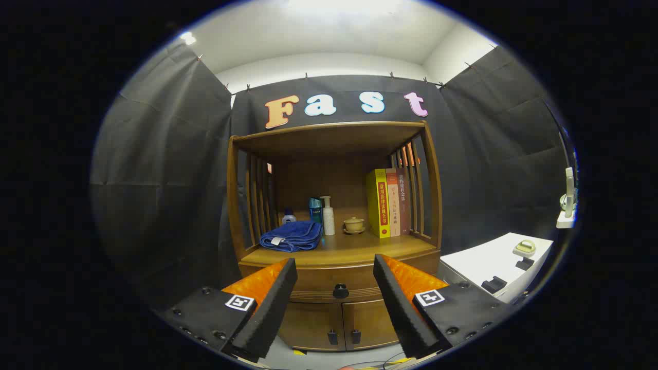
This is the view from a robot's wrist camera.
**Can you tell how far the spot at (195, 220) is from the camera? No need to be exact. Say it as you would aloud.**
six hundred forty-one millimetres

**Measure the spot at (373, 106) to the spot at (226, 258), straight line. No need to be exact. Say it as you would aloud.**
one thousand six hundred three millimetres

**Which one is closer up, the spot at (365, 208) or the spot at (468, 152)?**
the spot at (365, 208)

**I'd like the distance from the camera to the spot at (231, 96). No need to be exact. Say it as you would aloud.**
one thousand seventy millimetres

